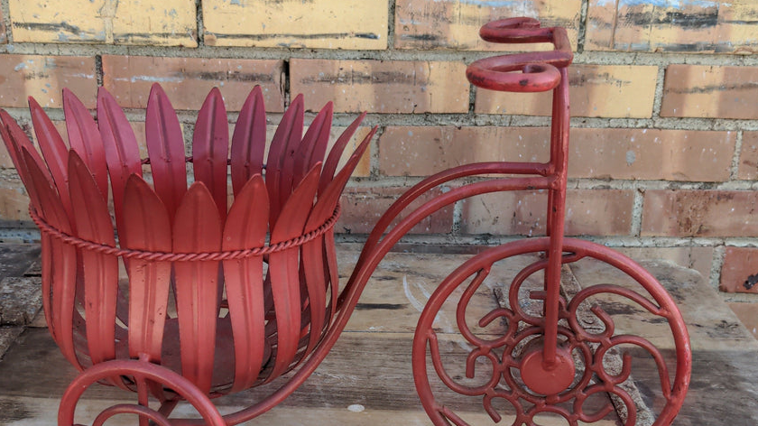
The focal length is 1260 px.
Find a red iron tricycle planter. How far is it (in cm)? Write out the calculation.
Position in the image: (286, 290)
Edges: (42, 268), (681, 322)
Span in pixels = sqrt((681 - 42)**2 + (322 - 268)**2) = 641 px
True span ~ 43.4 cm
Distance = focal length * true span / span in pixels = 1260 * 43.4 / 641 = 85.3 cm
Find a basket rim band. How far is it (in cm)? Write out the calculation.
Position in the image: (180, 254)
Edges: (42, 233), (329, 230)
Span in pixels = sqrt((329 - 42)**2 + (233 - 230)**2) = 287 px
True span ~ 18.0 cm
Distance = focal length * true span / span in pixels = 1260 * 18.0 / 287 = 79.0 cm
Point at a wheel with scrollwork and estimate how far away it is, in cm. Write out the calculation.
Position in the image: (564, 387)
Edges: (412, 355), (688, 368)
Span in pixels = sqrt((688 - 412)**2 + (368 - 355)**2) = 276 px
True span ~ 19.6 cm
Distance = focal length * true span / span in pixels = 1260 * 19.6 / 276 = 89.5 cm
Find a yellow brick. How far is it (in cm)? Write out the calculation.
Position in the image: (103, 15)
Edges: (11, 12), (195, 19)
Span in pixels = sqrt((195 - 11)**2 + (19 - 12)**2) = 184 px
True span ~ 16.5 cm
Distance = focal length * true span / span in pixels = 1260 * 16.5 / 184 = 113.0 cm
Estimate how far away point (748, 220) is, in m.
1.199
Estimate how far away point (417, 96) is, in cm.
115.1
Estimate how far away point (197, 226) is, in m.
0.773
